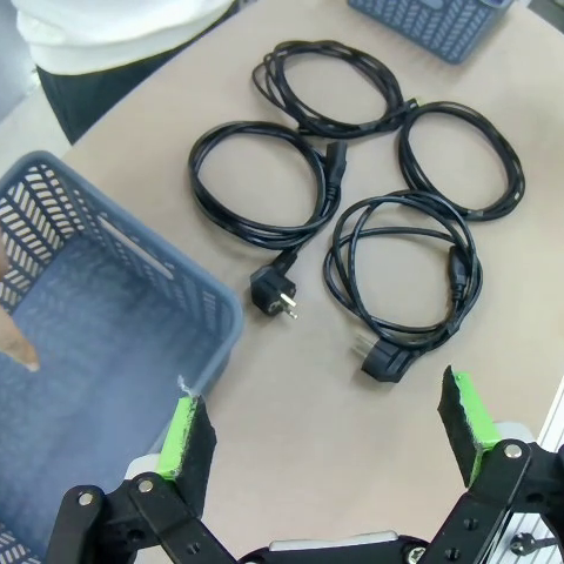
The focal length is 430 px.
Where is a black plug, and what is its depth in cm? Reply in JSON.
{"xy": [274, 293], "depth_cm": 36.2}
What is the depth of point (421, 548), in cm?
7.6
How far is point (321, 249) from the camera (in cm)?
41.6
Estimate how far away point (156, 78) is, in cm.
44.5
